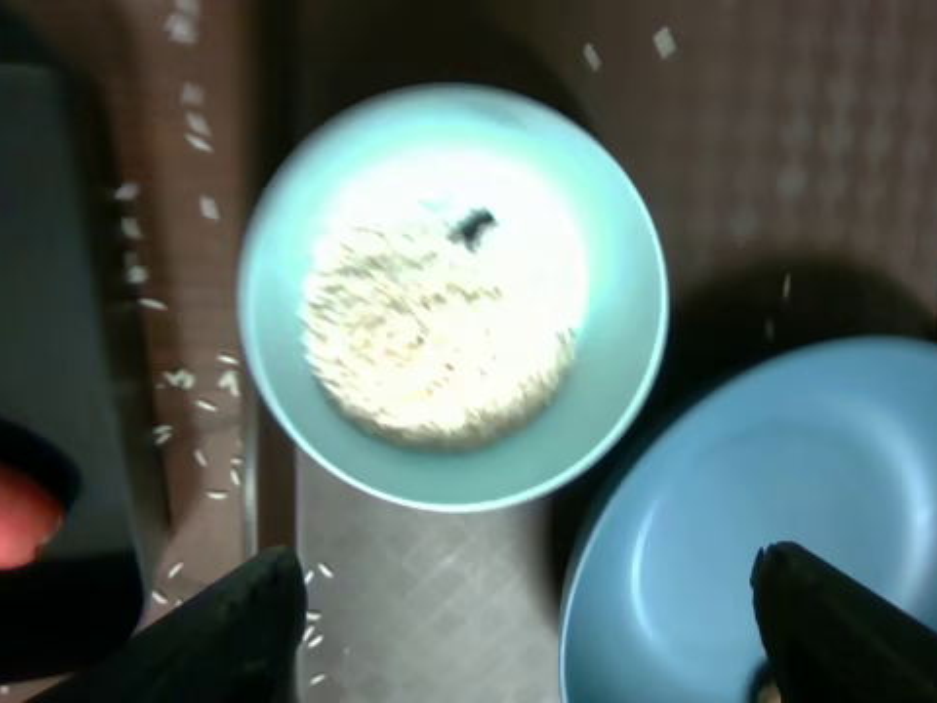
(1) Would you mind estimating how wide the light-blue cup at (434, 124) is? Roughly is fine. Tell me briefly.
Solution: Just about 12 centimeters.
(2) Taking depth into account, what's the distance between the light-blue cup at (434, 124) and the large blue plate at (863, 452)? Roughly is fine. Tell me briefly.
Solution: I'd say 21 centimeters.
